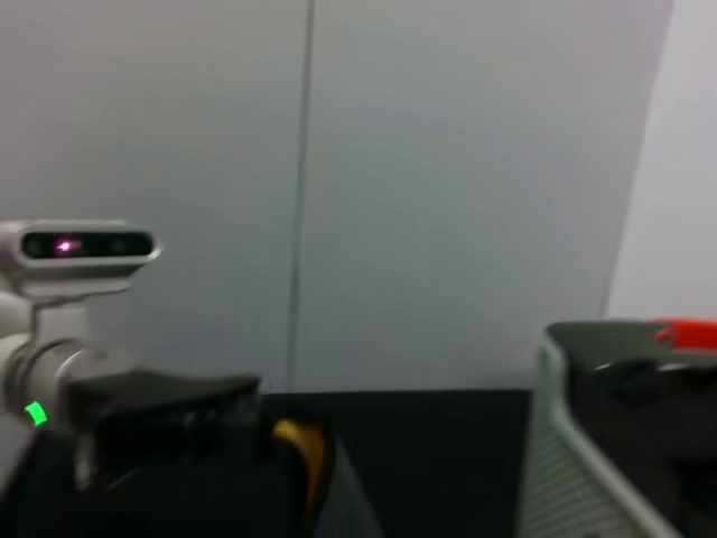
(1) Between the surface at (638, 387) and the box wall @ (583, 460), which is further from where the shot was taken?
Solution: the surface at (638, 387)
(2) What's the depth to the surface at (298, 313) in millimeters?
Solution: approximately 753 mm
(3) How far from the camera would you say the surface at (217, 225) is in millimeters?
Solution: approximately 702 mm
